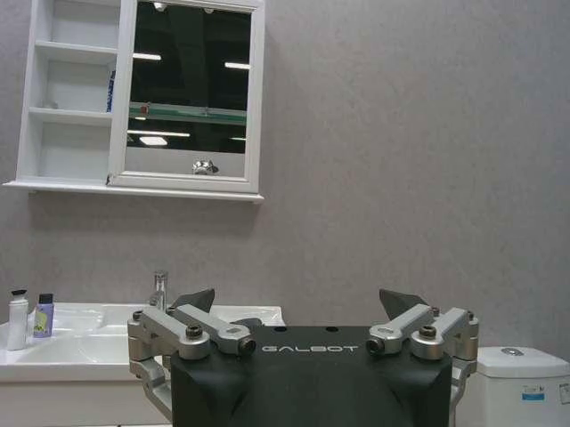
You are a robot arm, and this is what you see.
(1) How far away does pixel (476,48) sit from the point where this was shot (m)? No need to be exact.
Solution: 1.37 metres
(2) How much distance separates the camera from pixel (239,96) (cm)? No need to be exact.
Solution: 118 centimetres
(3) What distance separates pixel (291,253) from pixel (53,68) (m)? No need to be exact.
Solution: 1.04 metres
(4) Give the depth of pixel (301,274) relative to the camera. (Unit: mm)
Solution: 1273 millimetres
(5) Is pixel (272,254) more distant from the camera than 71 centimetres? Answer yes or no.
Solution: Yes
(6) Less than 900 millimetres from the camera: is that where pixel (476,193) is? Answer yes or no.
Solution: No
